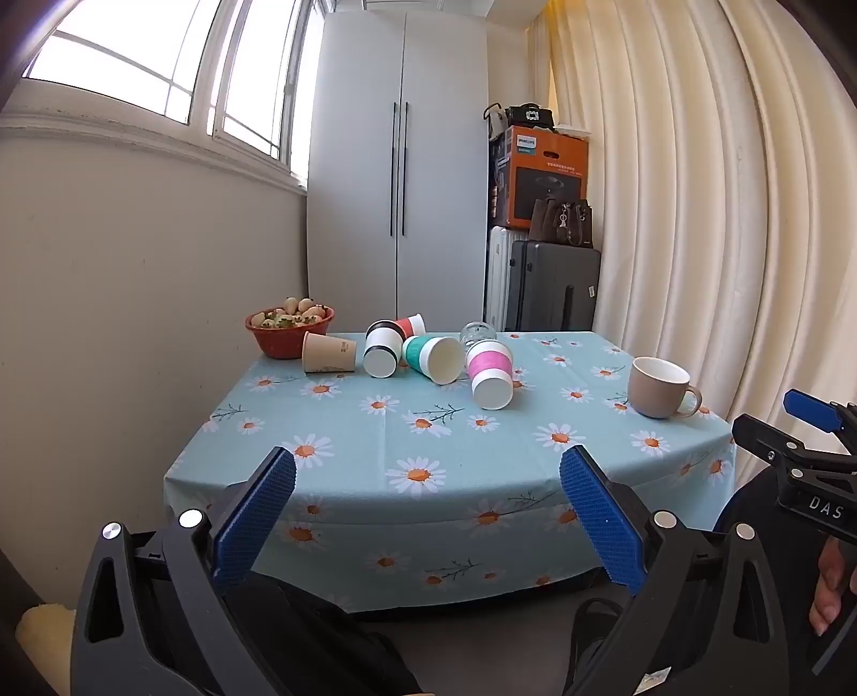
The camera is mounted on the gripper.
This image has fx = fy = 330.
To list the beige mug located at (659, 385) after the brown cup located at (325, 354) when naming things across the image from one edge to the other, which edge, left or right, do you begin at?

Left

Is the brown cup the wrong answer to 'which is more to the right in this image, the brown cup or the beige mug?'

Yes

